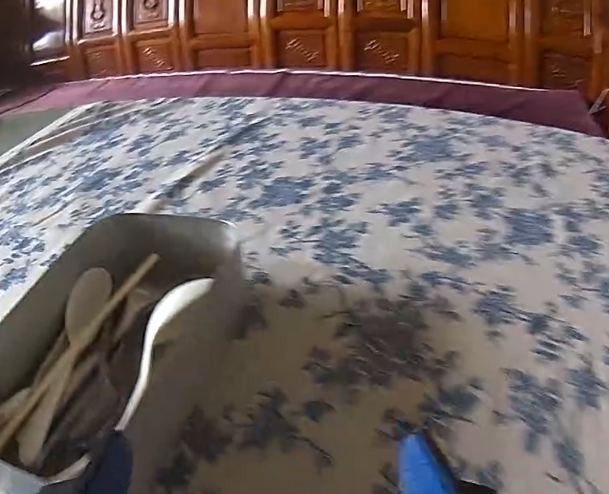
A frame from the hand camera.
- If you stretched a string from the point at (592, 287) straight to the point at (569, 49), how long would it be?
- 40.1 inches or so.
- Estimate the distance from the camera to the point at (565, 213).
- Roughly 17.0 inches from the viewpoint.
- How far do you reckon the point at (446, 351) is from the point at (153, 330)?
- Best guess: 7.1 inches.
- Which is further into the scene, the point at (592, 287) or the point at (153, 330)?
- It would be the point at (592, 287).
